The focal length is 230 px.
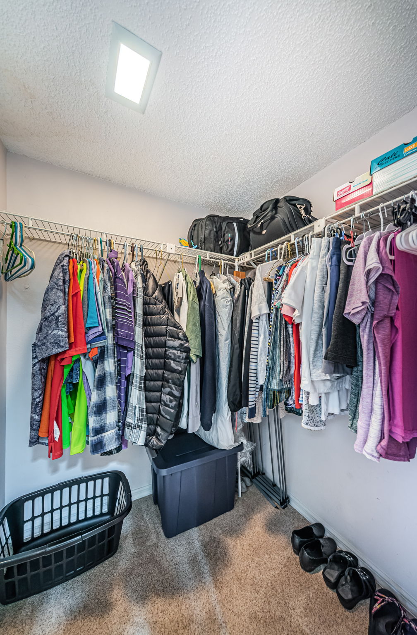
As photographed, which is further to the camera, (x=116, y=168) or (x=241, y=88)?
(x=116, y=168)

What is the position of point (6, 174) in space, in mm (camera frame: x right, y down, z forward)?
(-1280, -905, 1450)

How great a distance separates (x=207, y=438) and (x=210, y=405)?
1.30 feet

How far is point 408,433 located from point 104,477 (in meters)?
1.82

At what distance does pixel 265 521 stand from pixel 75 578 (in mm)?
1178

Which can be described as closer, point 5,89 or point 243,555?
point 5,89

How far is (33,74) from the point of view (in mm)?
1016

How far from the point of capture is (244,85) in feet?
3.52

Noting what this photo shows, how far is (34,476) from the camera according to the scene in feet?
4.92

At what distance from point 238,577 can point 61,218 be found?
2.43m

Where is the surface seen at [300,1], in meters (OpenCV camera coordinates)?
(0.32, -1.09, 0.79)

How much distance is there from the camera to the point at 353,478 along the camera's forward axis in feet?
4.48

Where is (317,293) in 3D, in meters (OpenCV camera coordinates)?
(0.49, -0.11, 1.02)

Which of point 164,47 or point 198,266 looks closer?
point 164,47

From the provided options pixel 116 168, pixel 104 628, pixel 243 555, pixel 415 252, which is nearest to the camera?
pixel 415 252

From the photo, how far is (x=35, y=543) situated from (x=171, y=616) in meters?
0.96

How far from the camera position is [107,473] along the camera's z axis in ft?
5.37

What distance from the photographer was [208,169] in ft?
5.34

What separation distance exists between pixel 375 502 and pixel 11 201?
9.17 ft

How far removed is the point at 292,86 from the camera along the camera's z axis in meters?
1.08

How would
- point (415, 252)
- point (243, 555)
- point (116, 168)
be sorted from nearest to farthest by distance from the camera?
point (415, 252)
point (243, 555)
point (116, 168)

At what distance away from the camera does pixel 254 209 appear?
2191 millimetres

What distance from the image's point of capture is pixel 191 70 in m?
1.01
